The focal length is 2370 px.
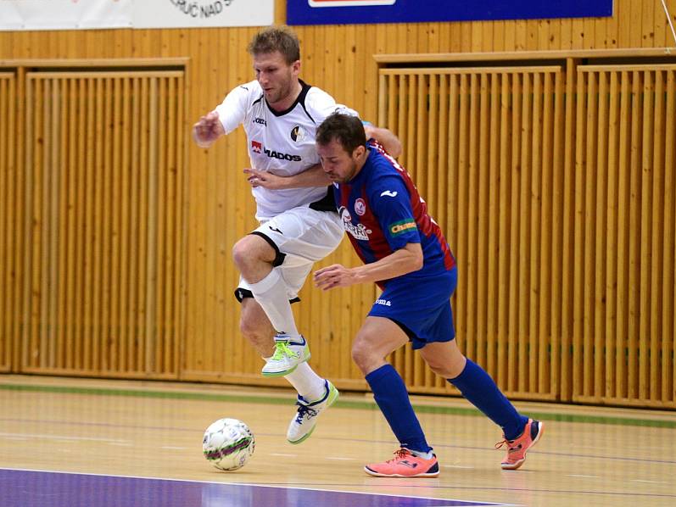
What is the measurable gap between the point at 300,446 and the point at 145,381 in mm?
7360

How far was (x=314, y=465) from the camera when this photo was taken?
11172mm

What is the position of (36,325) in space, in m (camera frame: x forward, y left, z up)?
(20.72, 2.64, -0.63)

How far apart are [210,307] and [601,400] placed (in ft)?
12.3

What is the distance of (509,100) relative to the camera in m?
18.2

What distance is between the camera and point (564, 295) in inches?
699

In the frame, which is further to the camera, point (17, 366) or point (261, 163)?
point (17, 366)

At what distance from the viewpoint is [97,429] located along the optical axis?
45.9ft

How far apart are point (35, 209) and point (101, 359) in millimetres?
1465

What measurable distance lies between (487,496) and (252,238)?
2.49 metres

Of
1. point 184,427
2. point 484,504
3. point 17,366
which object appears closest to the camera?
point 484,504

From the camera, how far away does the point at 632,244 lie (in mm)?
17421

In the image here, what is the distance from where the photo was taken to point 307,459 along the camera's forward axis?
11719mm

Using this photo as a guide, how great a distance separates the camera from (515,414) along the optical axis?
37.0ft

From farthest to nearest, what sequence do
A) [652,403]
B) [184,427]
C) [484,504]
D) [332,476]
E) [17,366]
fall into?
[17,366]
[652,403]
[184,427]
[332,476]
[484,504]

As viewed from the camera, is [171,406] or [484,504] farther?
[171,406]

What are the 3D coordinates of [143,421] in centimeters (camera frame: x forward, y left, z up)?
(1488, 122, -106)

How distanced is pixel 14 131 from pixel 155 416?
5.90 metres

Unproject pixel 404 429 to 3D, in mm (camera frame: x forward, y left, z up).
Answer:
(10414, -291, -774)

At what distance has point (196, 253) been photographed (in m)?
19.8

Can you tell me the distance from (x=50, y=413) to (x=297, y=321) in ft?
12.8

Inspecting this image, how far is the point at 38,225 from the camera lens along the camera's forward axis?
2070 centimetres

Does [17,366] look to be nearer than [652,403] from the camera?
No
